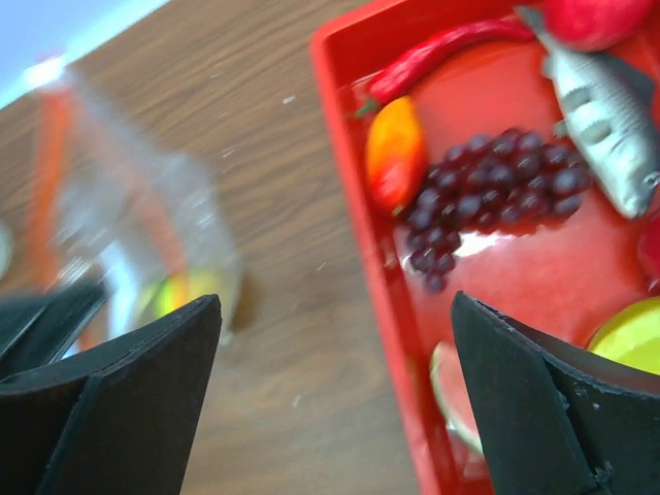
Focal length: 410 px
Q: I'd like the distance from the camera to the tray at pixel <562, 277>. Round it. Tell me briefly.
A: 34 cm or so.
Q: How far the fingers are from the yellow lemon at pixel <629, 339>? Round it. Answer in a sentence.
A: It's 25 cm.
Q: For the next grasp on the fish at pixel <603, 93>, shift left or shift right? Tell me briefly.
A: The fish at pixel <603, 93>? right.
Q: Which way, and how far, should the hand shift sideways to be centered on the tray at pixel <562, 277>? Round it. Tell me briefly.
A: From here, 19 cm to the right.
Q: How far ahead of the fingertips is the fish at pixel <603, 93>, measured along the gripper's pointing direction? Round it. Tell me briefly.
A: Close to 21 cm.
